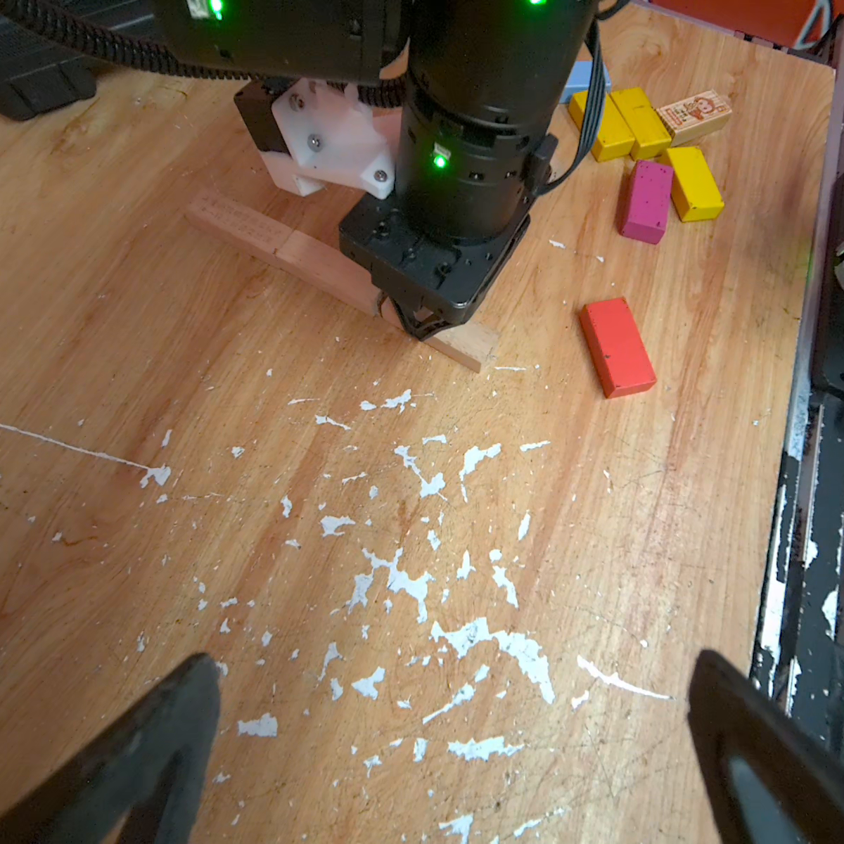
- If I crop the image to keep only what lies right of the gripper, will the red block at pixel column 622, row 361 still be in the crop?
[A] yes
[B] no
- [A] yes
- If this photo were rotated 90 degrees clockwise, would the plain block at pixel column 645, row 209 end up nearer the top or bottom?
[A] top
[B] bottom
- [B] bottom
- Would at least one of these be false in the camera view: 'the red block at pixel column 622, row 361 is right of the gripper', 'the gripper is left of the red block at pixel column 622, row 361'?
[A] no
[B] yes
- [A] no
